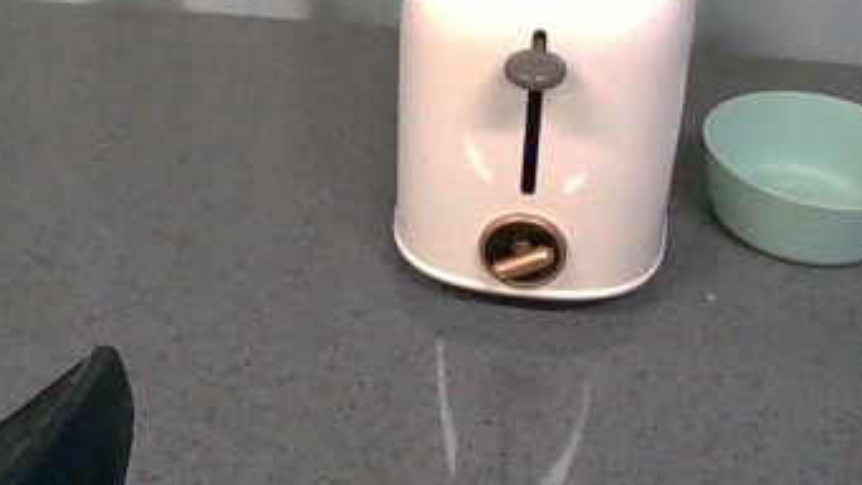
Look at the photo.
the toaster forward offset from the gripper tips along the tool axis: 28.1 cm
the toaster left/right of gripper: Right
